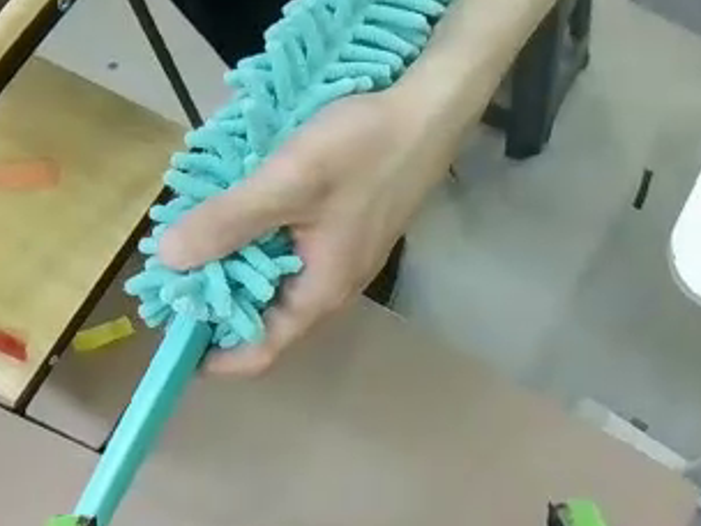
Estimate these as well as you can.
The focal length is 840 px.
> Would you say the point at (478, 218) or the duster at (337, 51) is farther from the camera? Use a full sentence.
Looking at the point at (478, 218) and the duster at (337, 51), the one further back is the point at (478, 218).
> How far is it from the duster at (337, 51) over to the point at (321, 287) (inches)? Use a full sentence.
The vector from the duster at (337, 51) to the point at (321, 287) has a length of 4.0 inches.
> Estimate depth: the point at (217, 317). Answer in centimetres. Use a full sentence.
From where the picture was taken, the point at (217, 317) is about 31.9 centimetres away.
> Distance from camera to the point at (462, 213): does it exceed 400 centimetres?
no
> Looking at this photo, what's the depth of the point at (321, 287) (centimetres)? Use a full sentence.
In camera coordinates, the point at (321, 287) has a depth of 33.4 centimetres.
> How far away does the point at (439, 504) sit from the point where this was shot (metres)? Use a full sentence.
Along the camera's viewing axis, the point at (439, 504) is 0.569 metres out.
